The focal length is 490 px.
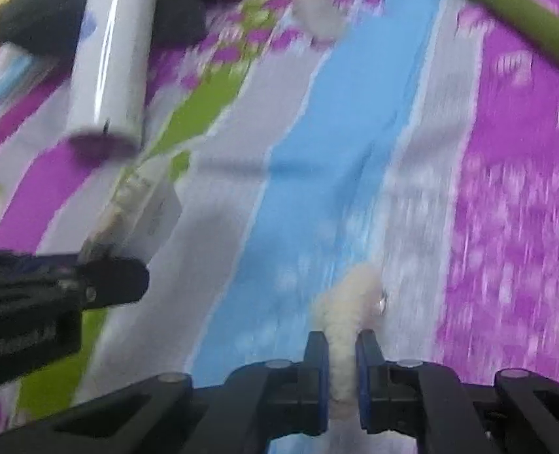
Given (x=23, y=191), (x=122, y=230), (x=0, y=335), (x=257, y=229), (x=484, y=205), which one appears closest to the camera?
(x=0, y=335)

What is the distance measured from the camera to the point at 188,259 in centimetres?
27.2

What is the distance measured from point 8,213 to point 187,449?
0.325 metres

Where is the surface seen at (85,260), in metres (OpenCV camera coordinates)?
(-0.083, 0.014, 0.196)

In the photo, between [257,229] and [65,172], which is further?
[65,172]

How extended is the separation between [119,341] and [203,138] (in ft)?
0.496

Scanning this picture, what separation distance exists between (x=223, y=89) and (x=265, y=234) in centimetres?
14.7

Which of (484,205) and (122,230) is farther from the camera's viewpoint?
(484,205)

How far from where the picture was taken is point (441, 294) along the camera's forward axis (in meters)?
0.223

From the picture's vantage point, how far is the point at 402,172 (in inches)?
10.56

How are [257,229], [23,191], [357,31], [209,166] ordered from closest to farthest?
1. [257,229]
2. [209,166]
3. [23,191]
4. [357,31]

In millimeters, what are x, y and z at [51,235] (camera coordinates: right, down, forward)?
(-155, 5, 303)

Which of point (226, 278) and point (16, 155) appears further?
point (16, 155)

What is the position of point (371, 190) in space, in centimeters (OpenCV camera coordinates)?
(5.1, -2.0, 26.5)

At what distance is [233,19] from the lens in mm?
412

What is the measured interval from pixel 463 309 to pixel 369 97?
167 mm

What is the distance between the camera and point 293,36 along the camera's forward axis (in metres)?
0.377

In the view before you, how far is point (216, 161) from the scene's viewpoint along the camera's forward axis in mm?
312

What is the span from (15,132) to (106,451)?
1.339 feet

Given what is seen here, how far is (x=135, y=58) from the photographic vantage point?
0.336 m

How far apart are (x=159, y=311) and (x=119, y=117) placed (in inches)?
5.71

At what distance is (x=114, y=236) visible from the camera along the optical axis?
0.659ft

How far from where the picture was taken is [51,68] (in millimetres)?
455
